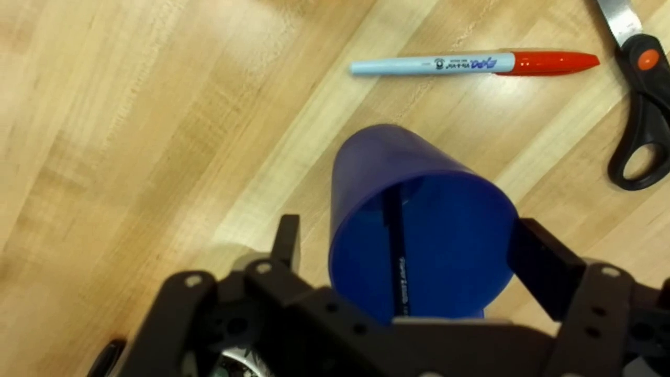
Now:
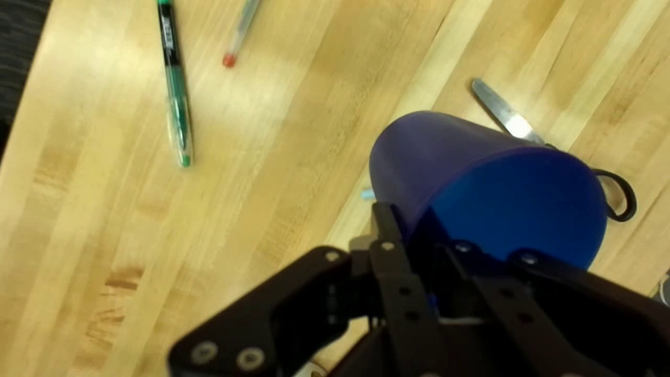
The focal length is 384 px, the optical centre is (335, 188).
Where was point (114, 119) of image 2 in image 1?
out of view
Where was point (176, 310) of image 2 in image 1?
[51, 202]
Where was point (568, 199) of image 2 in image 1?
moved
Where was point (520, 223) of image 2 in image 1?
moved
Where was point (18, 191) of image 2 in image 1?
out of view
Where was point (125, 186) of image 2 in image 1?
out of view
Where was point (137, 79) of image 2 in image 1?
out of view
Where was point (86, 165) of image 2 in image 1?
out of view
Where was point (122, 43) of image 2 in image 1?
out of view
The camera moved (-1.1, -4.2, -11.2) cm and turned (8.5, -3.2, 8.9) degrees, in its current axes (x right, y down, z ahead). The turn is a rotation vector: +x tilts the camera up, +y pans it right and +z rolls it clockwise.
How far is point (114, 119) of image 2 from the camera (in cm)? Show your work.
Match in image 1: out of view, so can't triangulate
Depth: about 30.2 cm
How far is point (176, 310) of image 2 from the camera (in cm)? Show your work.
Match in image 1: (51, 202)
Lens distortion: small
Corrected for the turn = (51, 202) rotated by (-8.5, 3.2, -8.9) degrees = (86, 300)
Shift in x = 86 - 176 = -90 px
Pixels from centre = 86 - 335 = -249 px
Depth = (focal length * move right - pixels from centre * move ahead) / shift = (384 * (-1.1) - (-249) * (-11.2)) / (-90) = (-422.4 - 2788.8) / (-90) = -3211.2 / (-90) = 35.7 cm
